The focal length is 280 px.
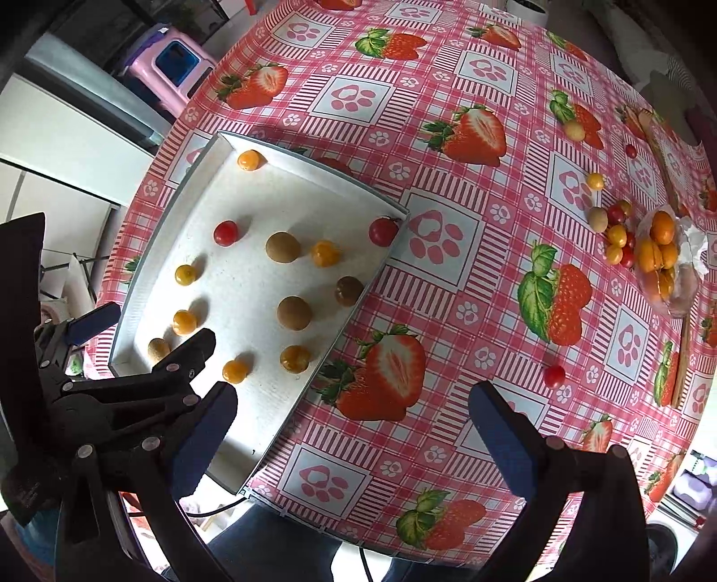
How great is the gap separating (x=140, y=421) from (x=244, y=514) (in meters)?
0.235

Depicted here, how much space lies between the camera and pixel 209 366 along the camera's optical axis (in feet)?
0.763

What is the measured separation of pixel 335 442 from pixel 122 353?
0.860 ft

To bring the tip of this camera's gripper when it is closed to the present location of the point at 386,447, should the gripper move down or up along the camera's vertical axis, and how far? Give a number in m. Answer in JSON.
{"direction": "down", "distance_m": 0.086}

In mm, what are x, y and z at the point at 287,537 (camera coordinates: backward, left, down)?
(-202, 65, 238)

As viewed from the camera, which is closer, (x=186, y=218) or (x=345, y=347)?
(x=345, y=347)

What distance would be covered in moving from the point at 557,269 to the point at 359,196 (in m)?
0.188

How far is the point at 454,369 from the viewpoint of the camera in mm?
209

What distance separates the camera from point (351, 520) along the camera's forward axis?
21.3 cm

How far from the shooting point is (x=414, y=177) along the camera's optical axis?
219mm

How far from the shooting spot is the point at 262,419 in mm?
226

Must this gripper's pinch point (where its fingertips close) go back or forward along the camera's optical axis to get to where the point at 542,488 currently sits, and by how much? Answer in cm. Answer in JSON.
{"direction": "back", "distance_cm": 8.1}

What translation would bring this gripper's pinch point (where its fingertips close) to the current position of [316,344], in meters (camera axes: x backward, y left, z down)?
(-0.092, 0.030, -0.005)

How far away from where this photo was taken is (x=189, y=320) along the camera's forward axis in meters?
0.222

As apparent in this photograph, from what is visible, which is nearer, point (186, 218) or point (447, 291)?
point (447, 291)

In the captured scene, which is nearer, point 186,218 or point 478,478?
point 478,478

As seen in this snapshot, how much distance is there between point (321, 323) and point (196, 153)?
0.239m

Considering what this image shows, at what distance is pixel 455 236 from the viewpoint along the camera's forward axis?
21.2 centimetres

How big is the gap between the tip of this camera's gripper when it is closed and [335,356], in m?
0.094

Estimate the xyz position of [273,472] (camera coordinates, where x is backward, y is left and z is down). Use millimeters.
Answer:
(-227, 77, 164)

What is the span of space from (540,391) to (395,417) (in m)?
0.135

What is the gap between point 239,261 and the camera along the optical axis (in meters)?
0.232

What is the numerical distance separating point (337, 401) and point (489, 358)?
131 mm

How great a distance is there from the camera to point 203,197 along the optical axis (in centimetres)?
24.3

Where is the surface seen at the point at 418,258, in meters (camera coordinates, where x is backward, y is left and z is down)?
(-0.215, -0.054, -0.038)
